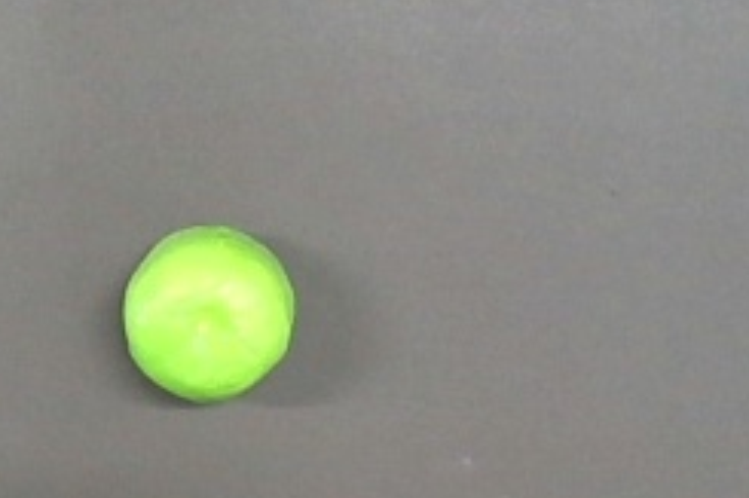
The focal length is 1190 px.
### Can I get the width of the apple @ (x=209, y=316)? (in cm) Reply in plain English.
About 7.5 cm.

